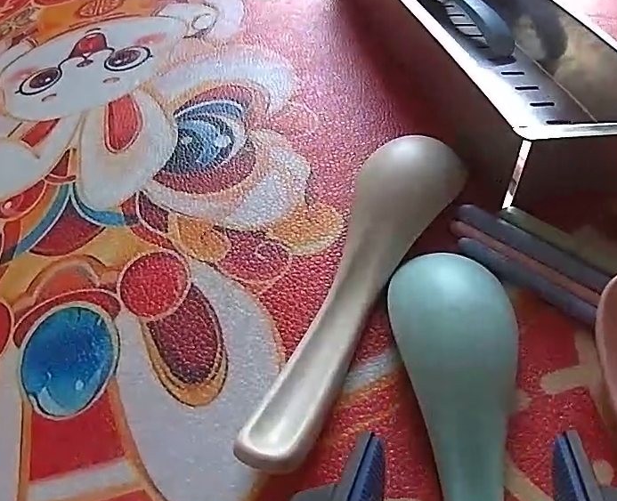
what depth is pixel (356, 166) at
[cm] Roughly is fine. Close to 21 cm.
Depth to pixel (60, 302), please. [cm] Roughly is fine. Approximately 17 cm.
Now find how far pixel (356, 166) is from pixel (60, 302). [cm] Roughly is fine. Looks like 12 cm.
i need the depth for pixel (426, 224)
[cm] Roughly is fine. About 17 cm from the camera.
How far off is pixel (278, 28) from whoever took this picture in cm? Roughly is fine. The depth is 30 cm.
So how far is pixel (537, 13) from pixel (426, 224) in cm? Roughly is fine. About 18 cm, straight-line.
